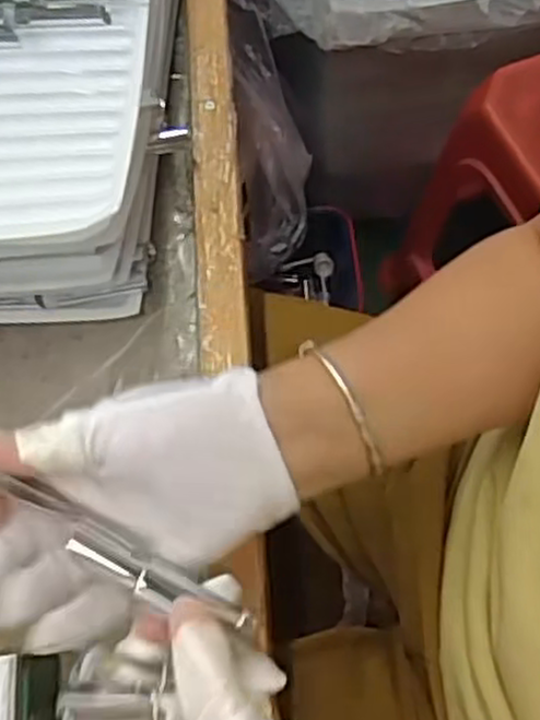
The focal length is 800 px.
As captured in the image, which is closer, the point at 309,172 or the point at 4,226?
the point at 4,226

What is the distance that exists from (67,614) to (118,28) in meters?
0.332

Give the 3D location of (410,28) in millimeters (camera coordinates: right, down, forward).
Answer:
(149, -353, 801)

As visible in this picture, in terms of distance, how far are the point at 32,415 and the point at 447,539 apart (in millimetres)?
252

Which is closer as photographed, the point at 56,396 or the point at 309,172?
the point at 56,396

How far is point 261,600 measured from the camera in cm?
41.1

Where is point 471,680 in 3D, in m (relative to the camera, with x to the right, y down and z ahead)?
(0.101, 0.157, 0.415)

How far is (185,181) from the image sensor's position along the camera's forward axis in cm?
53.2

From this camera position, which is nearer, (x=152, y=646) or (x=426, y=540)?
(x=152, y=646)

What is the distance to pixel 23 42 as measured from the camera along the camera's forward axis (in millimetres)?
471

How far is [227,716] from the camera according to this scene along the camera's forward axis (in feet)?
0.959

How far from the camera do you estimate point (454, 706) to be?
17.06 inches

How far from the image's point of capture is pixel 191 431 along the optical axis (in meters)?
0.324

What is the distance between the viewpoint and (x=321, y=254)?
1231 millimetres

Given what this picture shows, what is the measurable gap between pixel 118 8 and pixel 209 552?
1.086 feet

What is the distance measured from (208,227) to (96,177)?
94 millimetres

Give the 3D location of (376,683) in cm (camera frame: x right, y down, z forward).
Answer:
(6.7, 19.5, 51.6)

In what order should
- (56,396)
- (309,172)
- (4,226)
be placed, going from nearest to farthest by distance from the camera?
(4,226)
(56,396)
(309,172)

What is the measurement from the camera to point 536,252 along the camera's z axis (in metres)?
0.405

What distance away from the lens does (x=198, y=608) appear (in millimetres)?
317

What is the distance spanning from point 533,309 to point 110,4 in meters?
0.315

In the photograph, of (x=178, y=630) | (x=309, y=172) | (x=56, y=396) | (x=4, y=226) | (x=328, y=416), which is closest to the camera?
(x=178, y=630)

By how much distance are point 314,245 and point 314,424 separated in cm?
93.0
